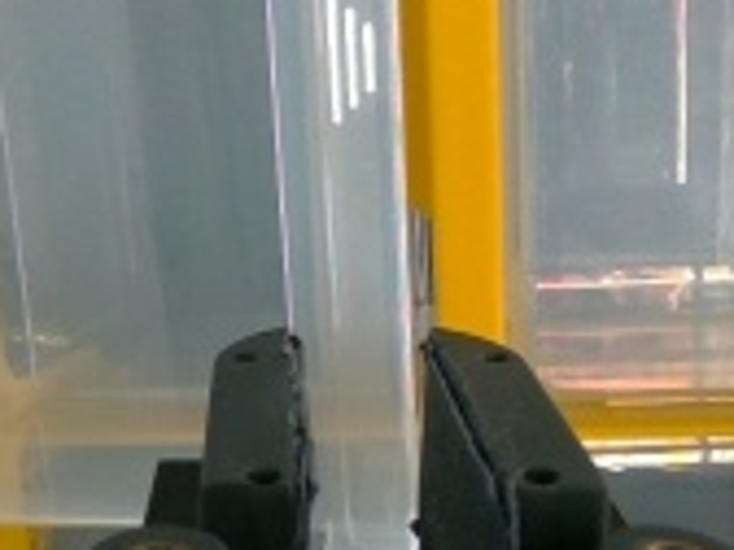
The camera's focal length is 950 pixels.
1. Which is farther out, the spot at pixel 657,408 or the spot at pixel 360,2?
the spot at pixel 657,408
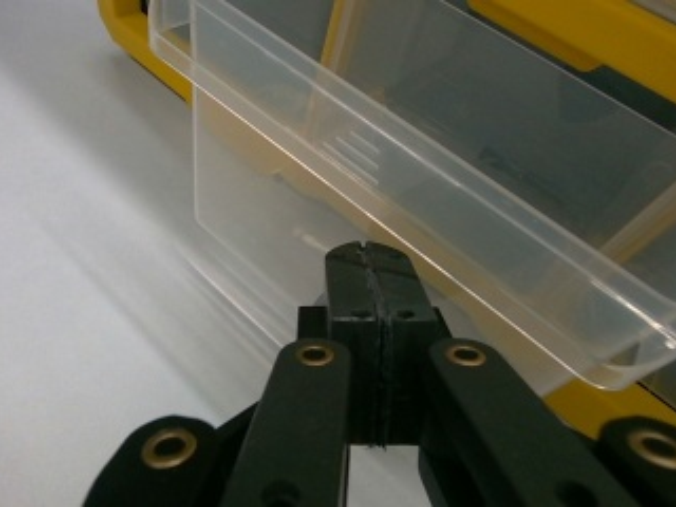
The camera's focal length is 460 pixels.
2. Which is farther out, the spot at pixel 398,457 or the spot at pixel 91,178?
the spot at pixel 91,178
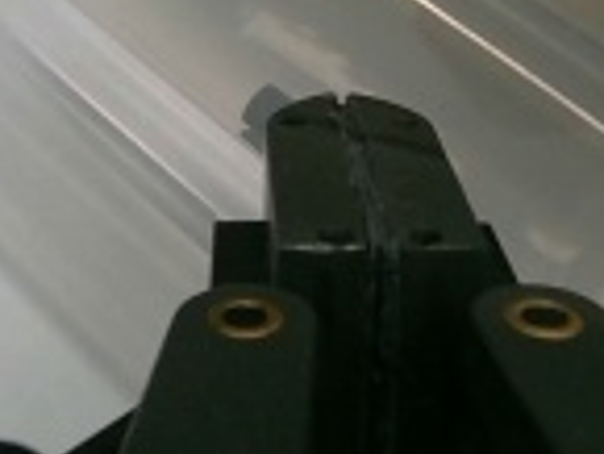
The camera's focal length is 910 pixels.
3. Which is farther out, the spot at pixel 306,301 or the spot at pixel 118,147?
the spot at pixel 118,147
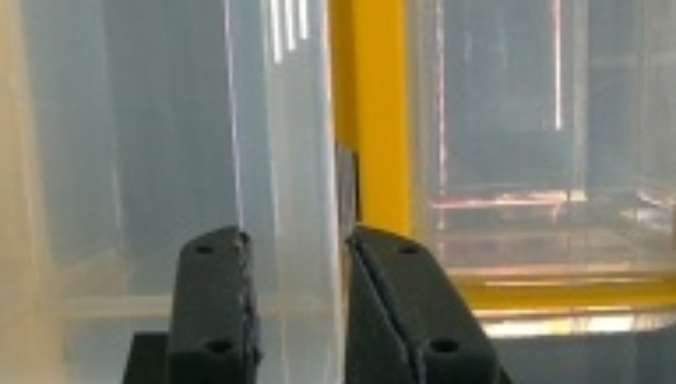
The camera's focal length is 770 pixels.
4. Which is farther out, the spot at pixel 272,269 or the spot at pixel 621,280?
the spot at pixel 621,280
